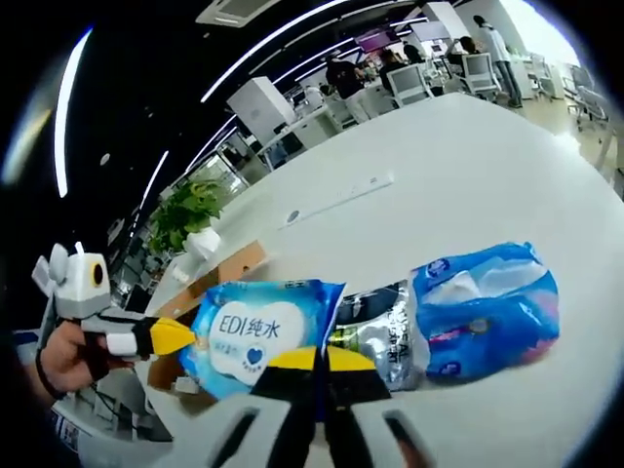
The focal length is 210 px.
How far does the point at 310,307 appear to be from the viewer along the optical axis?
0.138 m

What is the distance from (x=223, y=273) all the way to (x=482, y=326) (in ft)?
1.011

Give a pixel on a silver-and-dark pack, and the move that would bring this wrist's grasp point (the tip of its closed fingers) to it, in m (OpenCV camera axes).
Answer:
(382, 339), offset (0.051, 0.035, 0.062)

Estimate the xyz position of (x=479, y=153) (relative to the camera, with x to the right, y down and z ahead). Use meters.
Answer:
(0.296, -0.183, 0.269)

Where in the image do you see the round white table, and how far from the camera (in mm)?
(468, 185), 245 mm

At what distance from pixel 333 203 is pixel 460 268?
1.098ft

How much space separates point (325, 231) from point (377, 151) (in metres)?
0.294

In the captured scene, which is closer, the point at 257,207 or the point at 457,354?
the point at 457,354

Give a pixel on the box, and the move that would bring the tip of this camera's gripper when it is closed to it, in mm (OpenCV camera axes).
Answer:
(229, 265), offset (-151, -33, 164)

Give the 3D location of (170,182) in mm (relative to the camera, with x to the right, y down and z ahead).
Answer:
(-4824, -2182, 5012)

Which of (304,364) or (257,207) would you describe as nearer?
(304,364)

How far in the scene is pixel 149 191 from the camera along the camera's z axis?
176.31 inches

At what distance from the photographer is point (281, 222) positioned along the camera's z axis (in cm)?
52.1

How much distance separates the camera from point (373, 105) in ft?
6.878

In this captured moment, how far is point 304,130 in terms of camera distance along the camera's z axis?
2723mm

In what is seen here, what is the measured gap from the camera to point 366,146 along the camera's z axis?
56.0 cm

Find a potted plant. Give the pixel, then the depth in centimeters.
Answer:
(195, 219), 61.4 centimeters

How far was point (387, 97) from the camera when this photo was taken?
6.559ft

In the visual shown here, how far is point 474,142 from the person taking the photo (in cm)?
29.4

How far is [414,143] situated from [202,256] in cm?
81.8

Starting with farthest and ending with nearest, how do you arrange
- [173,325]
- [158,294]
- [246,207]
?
1. [158,294]
2. [246,207]
3. [173,325]
